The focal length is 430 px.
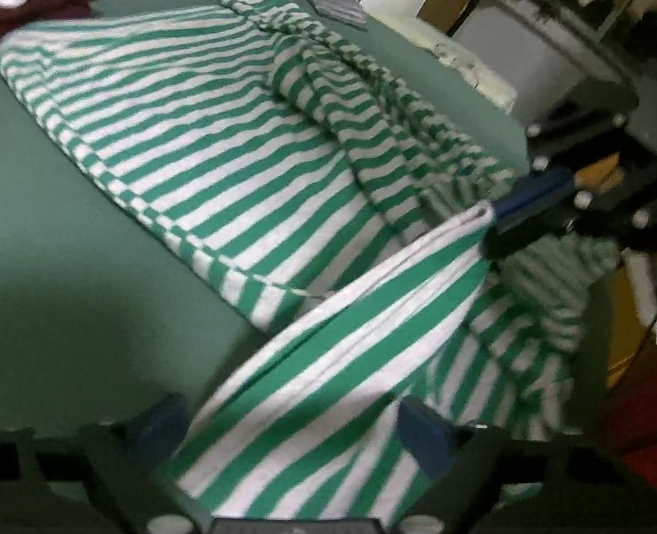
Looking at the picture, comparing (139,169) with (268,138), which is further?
(268,138)

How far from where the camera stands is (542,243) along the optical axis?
0.358 m

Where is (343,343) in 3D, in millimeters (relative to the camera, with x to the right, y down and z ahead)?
(6, 30, 170)

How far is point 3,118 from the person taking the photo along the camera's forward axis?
0.217m

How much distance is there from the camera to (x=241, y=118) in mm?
309

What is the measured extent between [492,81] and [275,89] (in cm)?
116.9

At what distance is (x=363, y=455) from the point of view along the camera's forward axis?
0.589ft

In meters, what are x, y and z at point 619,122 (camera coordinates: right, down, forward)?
(0.155, -0.079, 0.180)

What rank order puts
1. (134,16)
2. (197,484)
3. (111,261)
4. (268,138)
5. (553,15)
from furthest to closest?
(553,15) → (134,16) → (268,138) → (111,261) → (197,484)

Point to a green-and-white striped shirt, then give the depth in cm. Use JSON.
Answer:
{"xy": [193, 145], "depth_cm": 27.0}

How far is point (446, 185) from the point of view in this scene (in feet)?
1.102

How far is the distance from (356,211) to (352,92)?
0.457ft

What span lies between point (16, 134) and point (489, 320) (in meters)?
0.334

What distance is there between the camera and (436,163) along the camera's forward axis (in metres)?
0.353

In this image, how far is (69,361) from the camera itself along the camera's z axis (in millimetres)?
159

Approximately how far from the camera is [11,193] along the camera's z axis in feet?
0.626

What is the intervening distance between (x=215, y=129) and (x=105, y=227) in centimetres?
12.0

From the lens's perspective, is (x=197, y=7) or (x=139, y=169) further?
(x=197, y=7)
